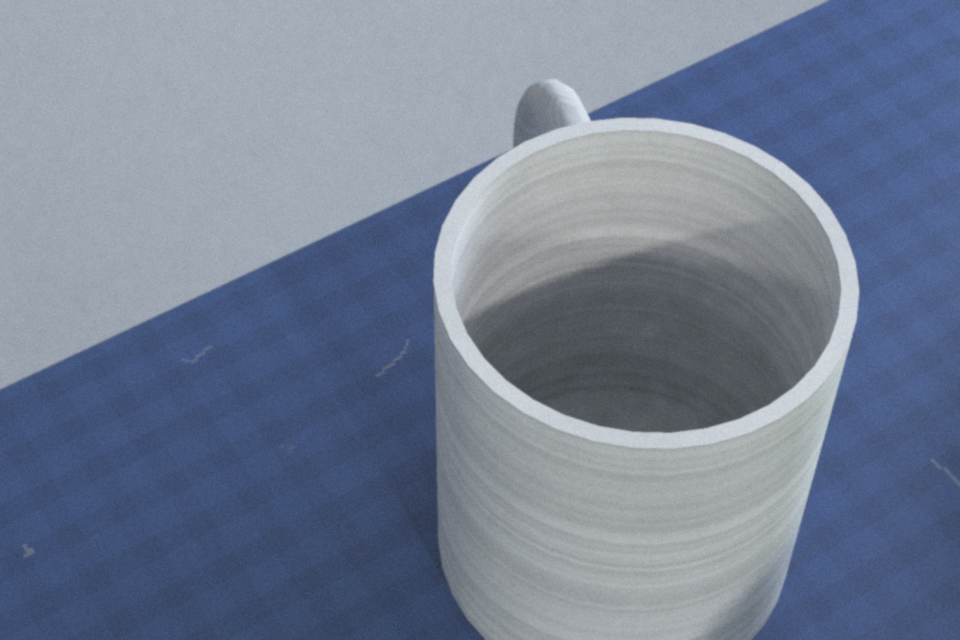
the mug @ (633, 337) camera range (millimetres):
388
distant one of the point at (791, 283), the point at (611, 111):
point at (611, 111)
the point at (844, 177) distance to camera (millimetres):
448
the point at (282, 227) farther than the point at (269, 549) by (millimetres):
1071
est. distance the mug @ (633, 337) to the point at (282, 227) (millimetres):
1085
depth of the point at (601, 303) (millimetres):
379
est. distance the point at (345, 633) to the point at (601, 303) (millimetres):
84
